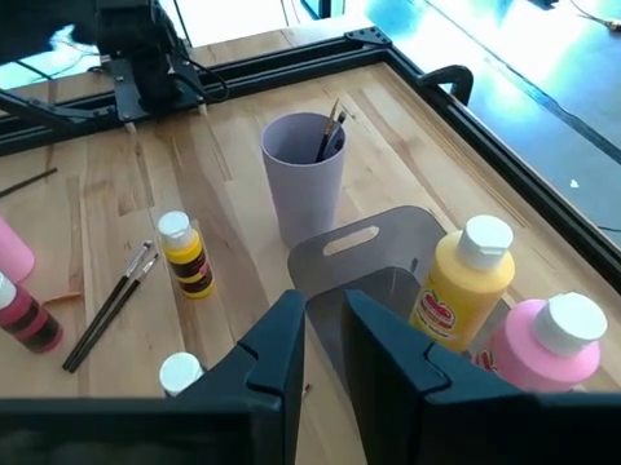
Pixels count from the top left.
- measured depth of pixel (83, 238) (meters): 0.459
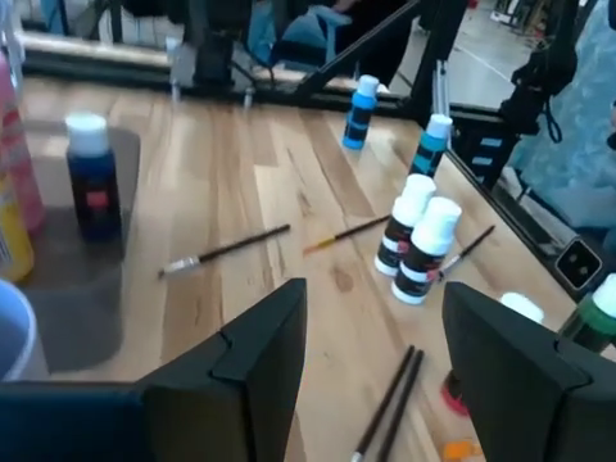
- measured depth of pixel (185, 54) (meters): 0.728
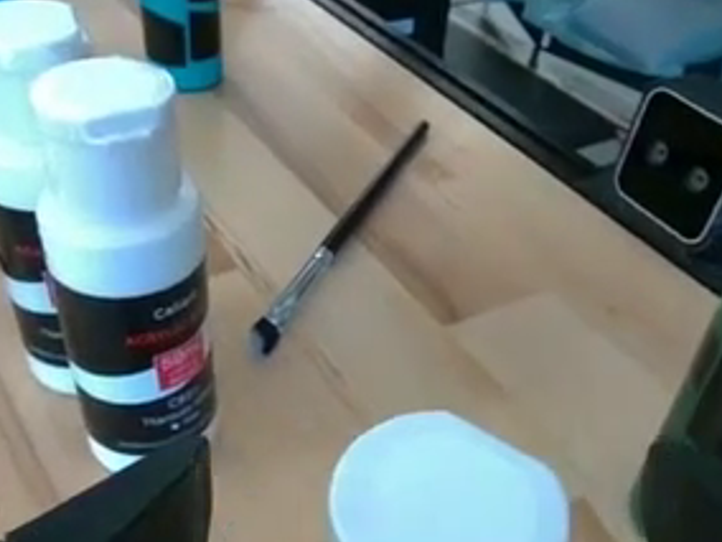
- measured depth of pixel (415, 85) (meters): 0.392
